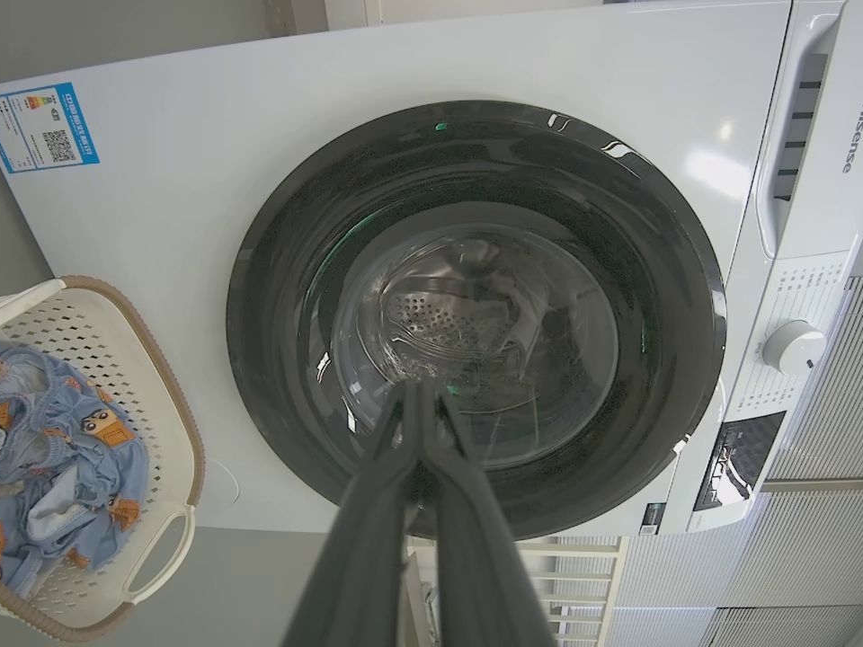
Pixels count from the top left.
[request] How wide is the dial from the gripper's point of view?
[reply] 5.1 centimetres.
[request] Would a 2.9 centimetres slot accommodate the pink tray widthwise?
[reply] I don't see any pink tray in this image.
